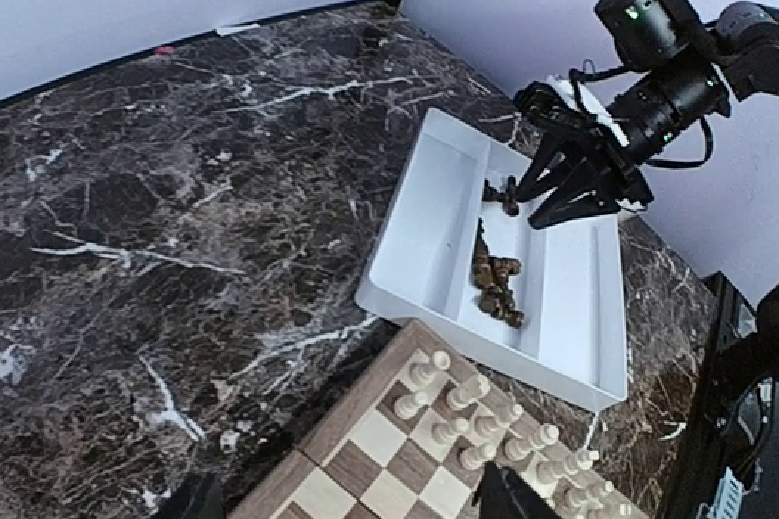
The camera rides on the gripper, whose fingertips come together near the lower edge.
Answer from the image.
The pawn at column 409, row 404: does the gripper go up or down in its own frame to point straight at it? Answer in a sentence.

In the gripper frame, the vertical direction toward the pawn at column 409, row 404 is down.

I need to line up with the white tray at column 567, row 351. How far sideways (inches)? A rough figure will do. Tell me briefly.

Roughly 8 in to the right.

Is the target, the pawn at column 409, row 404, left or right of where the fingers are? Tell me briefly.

The pawn at column 409, row 404? right.

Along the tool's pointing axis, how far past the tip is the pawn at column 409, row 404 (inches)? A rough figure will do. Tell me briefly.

Around 8 in forward.

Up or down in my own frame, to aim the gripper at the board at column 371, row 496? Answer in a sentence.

For pointing at the board at column 371, row 496, the required vertical shift in the gripper's own frame is down.

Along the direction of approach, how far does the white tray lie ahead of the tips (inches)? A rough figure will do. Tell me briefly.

The white tray: 12 in.

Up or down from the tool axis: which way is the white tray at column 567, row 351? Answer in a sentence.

In the gripper's frame, the vertical direction toward the white tray at column 567, row 351 is down.

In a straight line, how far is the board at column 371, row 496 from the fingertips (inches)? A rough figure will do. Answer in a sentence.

The fingertips are 9 in from the board at column 371, row 496.

